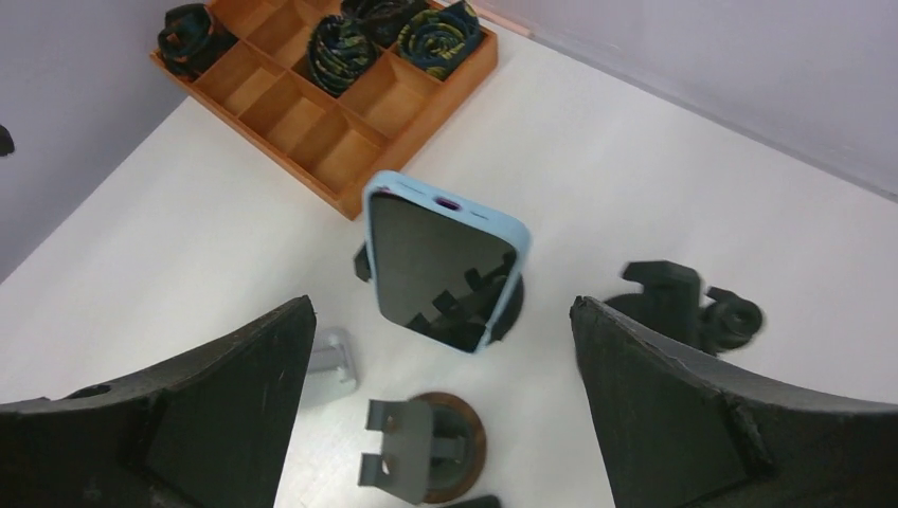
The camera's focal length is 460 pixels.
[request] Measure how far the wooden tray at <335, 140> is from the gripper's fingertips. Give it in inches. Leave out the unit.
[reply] 16.9
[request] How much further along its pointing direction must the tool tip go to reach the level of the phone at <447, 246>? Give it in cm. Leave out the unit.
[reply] 5.1
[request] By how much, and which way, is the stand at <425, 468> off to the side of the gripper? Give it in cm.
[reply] 1.3 left
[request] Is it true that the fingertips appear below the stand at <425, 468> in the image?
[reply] no
